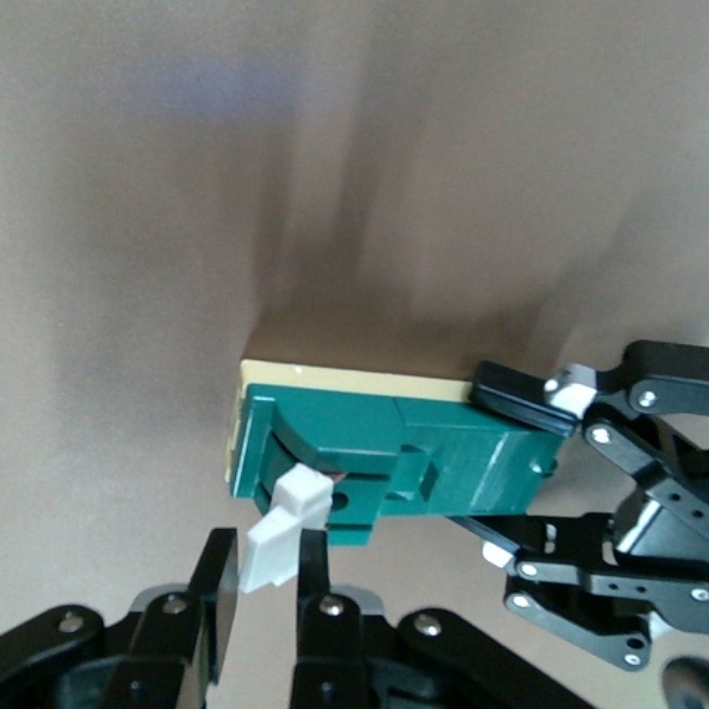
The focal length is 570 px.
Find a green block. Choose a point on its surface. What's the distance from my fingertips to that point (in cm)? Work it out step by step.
Where the fingertips would meet: at (273, 564), depth ≈ 16.4 cm
Green block: at (414, 457), depth ≈ 17.8 cm
Ahead = object depth − fingertip depth = 17.8 − 16.4 = 1.4 cm
Right of the fingertips ≈ 4.3 cm
Down from the fingertips ≈ -2.9 cm
Total distance = √(ahead² + right² + down²) = √(1.4² + 4.3² + (-2.9)²) = 5.4 cm
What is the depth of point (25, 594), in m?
0.227
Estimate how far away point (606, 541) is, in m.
0.200
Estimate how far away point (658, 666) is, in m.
0.328
